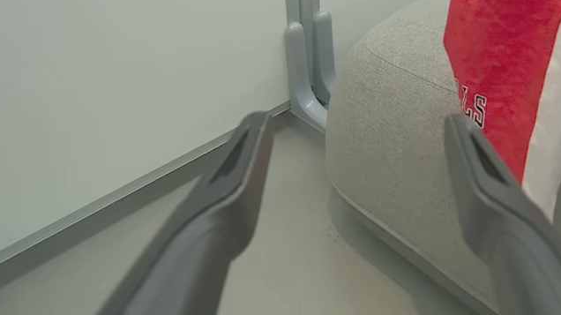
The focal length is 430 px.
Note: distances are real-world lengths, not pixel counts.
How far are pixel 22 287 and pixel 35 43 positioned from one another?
340mm

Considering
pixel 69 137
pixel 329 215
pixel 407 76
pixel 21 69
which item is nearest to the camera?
pixel 407 76

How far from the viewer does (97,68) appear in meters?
0.561

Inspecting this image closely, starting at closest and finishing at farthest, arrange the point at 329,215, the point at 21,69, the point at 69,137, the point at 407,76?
1. the point at 407,76
2. the point at 21,69
3. the point at 69,137
4. the point at 329,215

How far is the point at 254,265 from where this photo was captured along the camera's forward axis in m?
0.639

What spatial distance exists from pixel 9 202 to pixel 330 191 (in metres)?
0.439

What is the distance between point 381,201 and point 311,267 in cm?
16.9

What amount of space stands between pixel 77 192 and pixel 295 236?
0.308 metres

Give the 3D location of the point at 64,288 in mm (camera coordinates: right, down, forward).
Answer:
(-284, 173, 640)

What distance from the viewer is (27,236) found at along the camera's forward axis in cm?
62.5

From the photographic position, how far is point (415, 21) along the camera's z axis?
1.552ft

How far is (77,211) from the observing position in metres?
0.653

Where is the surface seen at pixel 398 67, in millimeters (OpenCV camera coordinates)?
(126, -96, 443)

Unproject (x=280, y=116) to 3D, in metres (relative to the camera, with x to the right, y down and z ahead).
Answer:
(0.001, -0.085, 0.881)

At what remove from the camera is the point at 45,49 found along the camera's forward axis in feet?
1.685

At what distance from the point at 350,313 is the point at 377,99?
287 mm

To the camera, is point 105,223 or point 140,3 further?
point 105,223

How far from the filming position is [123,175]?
66.8 centimetres

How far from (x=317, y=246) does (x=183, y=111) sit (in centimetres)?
28.4

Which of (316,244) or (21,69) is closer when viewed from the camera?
(21,69)

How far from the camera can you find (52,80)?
21.13 inches

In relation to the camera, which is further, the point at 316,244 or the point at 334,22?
the point at 334,22

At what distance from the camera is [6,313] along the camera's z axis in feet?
2.040
